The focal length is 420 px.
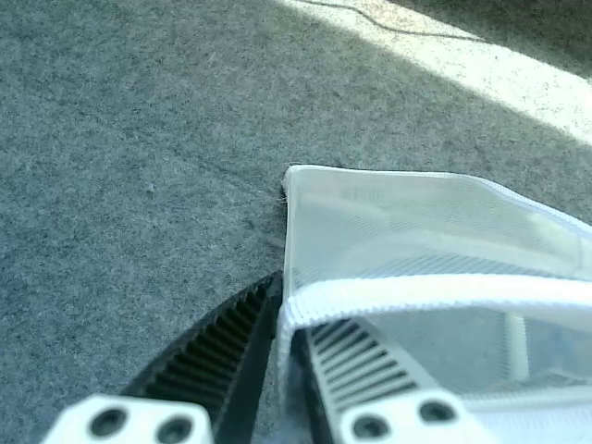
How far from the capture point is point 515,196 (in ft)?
0.977

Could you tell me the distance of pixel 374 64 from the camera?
321 millimetres

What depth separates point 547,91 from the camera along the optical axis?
0.328 m

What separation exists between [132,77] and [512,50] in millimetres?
294

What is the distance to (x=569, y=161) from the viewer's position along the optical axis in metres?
0.314

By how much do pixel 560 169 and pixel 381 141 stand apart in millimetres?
135

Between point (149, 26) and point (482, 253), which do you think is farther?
point (149, 26)

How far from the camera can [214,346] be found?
0.328ft

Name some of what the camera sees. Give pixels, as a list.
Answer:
- mesh pouch (416, 232)

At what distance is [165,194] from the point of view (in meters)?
0.282

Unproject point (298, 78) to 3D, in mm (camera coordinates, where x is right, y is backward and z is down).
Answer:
(3, -313, -106)

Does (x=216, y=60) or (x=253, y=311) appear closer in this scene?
(x=253, y=311)

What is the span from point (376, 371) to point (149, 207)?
22.5 cm

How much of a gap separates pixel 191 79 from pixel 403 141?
0.161 metres

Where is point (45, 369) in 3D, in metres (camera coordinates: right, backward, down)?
(-0.149, -0.251, 0.089)

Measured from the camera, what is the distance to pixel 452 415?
7.6 centimetres

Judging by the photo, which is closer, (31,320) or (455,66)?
(31,320)

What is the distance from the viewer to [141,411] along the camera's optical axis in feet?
0.249
